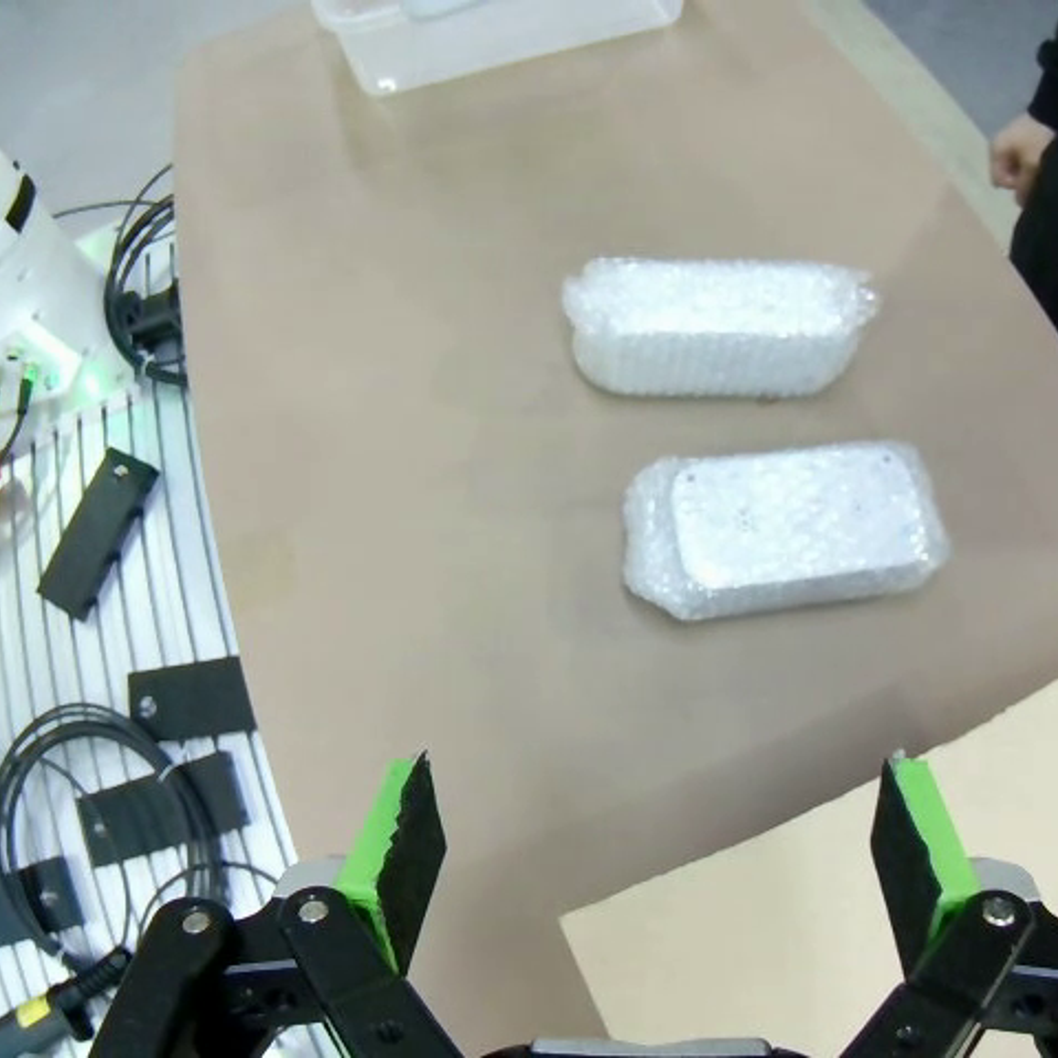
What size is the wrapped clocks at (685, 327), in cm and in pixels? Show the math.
True size ≈ 16.6 cm
Edge pixels: (569, 326), (862, 331)
Apparent size = sqrt((862 - 569)^2 + (331 - 326)^2) = 293 px
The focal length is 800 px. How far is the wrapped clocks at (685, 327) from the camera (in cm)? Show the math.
Distance = focal length * true size / apparent size = 800 * 16.6 / 293 = 45.3 cm
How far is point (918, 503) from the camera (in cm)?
41.5
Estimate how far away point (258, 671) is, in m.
0.43
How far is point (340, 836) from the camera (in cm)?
40.3
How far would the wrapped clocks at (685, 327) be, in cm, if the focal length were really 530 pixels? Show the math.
Distance = focal length * true size / apparent size = 530 * 16.6 / 293 = 30.0 cm
